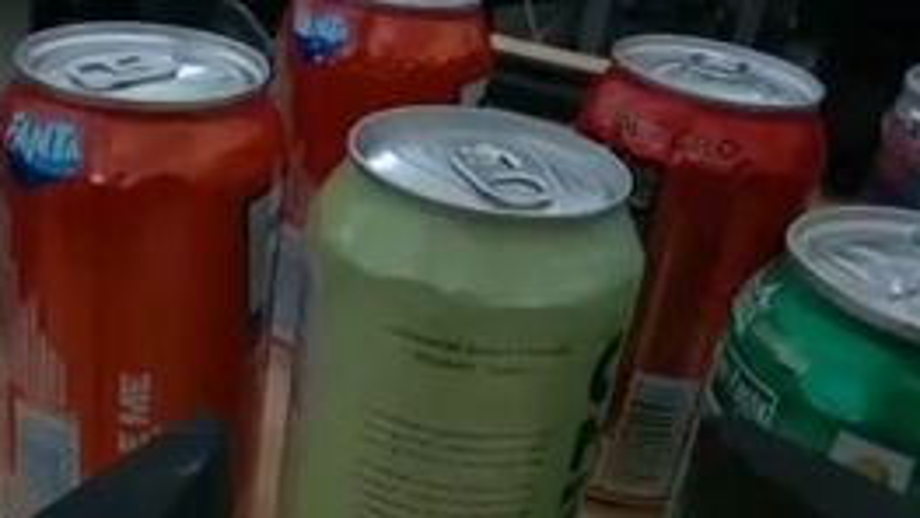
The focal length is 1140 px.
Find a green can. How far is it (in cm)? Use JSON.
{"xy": [477, 260], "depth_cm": 19.7}
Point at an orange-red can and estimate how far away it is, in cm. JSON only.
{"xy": [134, 120], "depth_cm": 22.6}
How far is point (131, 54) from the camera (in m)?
0.25
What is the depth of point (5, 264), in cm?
24.4
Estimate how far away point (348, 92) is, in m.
0.33
